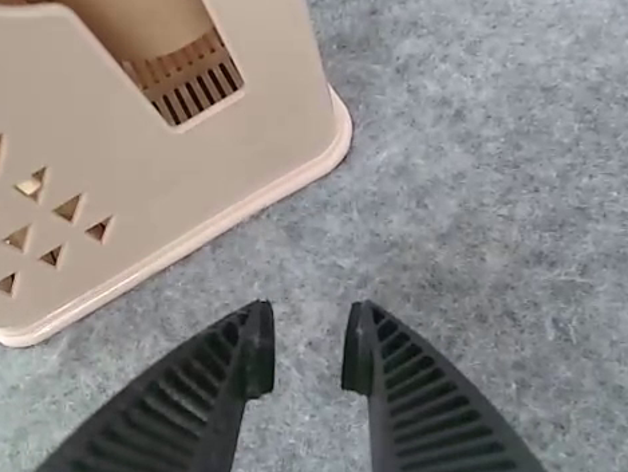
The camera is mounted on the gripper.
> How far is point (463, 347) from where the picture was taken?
17 cm
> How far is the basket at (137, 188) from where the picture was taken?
17 cm
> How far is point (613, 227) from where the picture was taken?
18 cm
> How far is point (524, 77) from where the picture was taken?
20 cm
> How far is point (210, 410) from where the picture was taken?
9 cm
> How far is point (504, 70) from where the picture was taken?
20 cm
